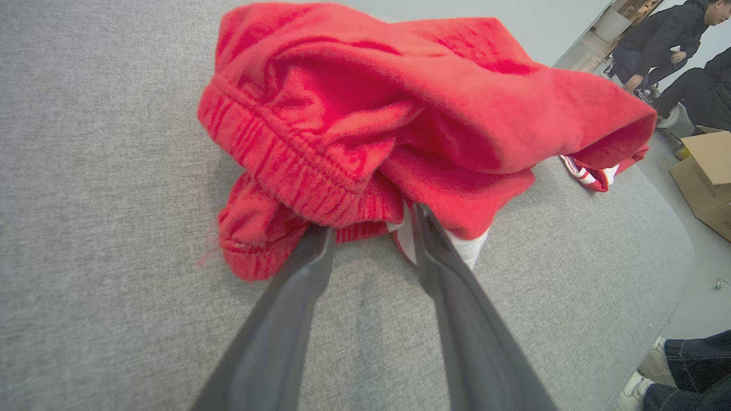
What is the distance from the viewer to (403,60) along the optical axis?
0.256 feet

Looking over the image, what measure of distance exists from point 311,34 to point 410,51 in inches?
1.24

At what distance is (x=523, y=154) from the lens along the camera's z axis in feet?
0.357

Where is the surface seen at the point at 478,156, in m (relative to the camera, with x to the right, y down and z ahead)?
(0.042, -0.015, 0.104)

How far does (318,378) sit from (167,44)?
21.3cm

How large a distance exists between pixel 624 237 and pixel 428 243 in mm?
306

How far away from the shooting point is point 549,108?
124mm

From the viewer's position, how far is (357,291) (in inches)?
5.21

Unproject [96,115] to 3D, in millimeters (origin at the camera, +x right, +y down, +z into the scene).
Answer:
(-130, -39, 129)

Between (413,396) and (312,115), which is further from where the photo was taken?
(413,396)

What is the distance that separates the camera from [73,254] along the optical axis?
9.8cm

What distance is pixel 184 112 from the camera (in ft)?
0.485

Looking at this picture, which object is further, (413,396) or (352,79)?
(413,396)

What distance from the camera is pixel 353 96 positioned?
0.263 feet

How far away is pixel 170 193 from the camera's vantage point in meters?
0.123

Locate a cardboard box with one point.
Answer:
(707, 177)

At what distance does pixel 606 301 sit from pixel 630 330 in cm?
3.6
